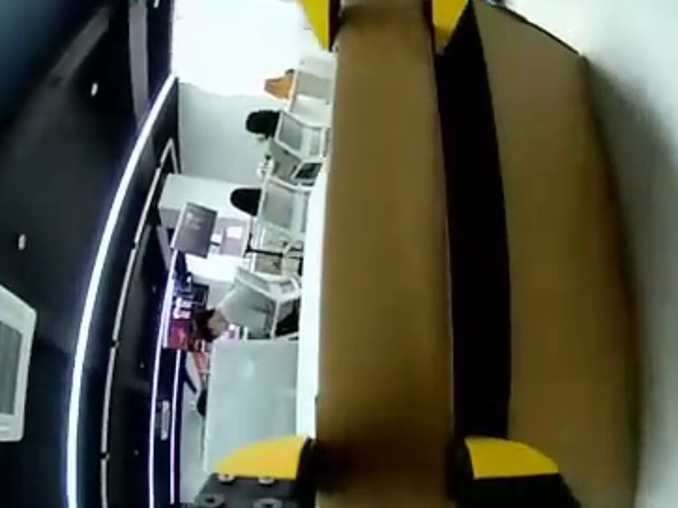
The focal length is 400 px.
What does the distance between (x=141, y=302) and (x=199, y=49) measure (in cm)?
340.7

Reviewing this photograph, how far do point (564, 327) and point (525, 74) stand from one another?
4.98 inches

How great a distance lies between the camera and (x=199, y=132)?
17.536 ft

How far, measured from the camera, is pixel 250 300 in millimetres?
2729

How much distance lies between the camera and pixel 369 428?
0.11 meters

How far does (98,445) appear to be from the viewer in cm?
364.1

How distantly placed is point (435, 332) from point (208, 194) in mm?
5633

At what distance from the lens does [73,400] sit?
2.94 m

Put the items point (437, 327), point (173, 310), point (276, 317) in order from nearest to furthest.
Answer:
point (437, 327), point (276, 317), point (173, 310)

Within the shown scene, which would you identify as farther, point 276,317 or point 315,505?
point 276,317

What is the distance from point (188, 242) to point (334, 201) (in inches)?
138.56

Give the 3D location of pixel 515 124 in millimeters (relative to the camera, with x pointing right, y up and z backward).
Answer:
(78, 59, -157)

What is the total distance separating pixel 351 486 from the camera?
0.10m

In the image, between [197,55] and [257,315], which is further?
[197,55]

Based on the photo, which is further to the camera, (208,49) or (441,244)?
(208,49)

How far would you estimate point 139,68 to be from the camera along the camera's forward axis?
3.59 m

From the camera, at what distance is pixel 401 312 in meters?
0.12

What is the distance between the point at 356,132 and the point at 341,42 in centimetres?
5.3

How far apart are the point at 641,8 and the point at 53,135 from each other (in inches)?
135.20

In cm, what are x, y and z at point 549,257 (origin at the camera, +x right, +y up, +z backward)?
(8.5, -0.1, -14.4)

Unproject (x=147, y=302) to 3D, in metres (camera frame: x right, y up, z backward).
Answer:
(-2.763, -0.670, -5.149)

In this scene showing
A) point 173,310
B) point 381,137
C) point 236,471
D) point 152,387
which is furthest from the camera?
point 152,387

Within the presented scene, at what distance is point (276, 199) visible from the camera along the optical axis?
302.0cm
